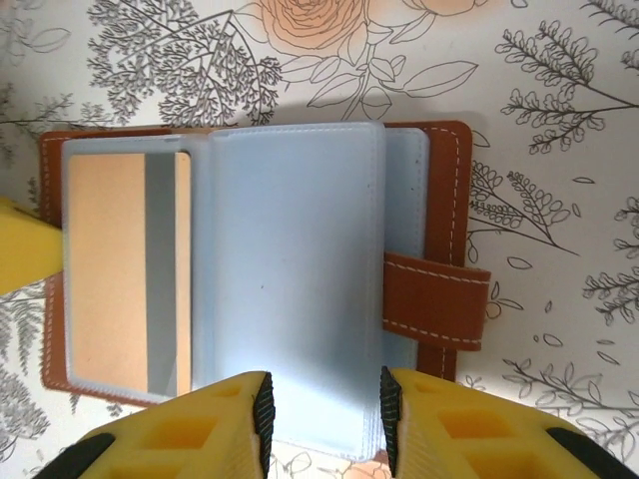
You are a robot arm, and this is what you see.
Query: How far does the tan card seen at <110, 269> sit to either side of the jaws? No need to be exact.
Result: left by 8 cm
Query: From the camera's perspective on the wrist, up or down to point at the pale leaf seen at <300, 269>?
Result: up
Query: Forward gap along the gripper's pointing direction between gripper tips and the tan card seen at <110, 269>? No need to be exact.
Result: 6 cm
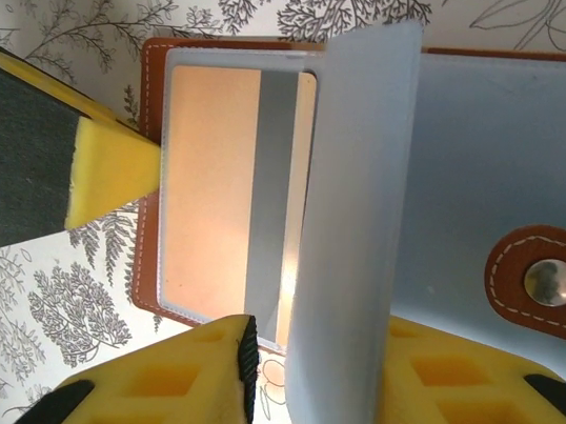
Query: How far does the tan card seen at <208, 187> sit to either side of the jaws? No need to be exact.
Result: left by 3 cm
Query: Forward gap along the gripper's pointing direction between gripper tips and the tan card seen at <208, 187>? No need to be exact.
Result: 5 cm
